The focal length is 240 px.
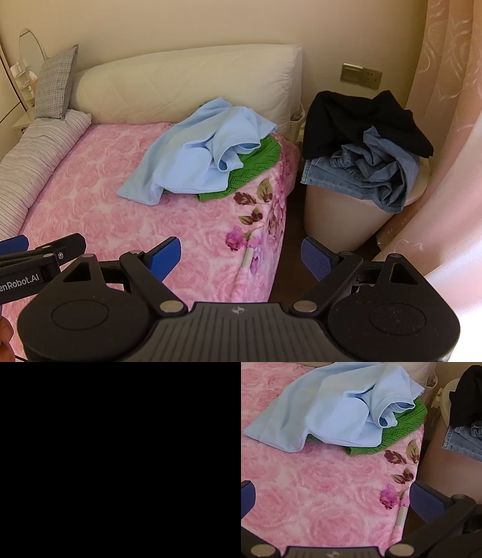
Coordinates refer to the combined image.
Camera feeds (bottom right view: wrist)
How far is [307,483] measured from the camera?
0.54 m

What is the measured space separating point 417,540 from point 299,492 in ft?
1.57

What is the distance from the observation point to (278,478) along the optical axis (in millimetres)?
537

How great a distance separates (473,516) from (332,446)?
21.31 inches

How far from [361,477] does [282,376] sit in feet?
1.53

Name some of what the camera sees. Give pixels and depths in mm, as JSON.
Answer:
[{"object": "green knit garment", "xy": [388, 436], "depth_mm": 624}, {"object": "crumpled light blue shirt", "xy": [337, 401], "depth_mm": 552}]

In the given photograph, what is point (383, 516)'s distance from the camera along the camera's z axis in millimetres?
519

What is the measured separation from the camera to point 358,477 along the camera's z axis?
56.8 cm

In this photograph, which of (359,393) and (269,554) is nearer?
(269,554)

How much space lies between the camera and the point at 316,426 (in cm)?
54.0

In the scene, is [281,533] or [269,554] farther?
[281,533]

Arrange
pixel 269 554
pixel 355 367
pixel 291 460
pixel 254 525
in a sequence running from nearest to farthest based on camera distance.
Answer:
1. pixel 269 554
2. pixel 254 525
3. pixel 291 460
4. pixel 355 367

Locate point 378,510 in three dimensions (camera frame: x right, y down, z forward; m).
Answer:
(0.039, 0.114, 0.524)

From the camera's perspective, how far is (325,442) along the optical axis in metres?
0.56

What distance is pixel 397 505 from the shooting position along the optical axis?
542 millimetres

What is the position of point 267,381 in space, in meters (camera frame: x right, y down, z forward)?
(-0.318, -0.263, 0.727)

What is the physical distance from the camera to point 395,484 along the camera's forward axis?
0.57 metres

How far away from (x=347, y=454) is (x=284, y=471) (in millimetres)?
163
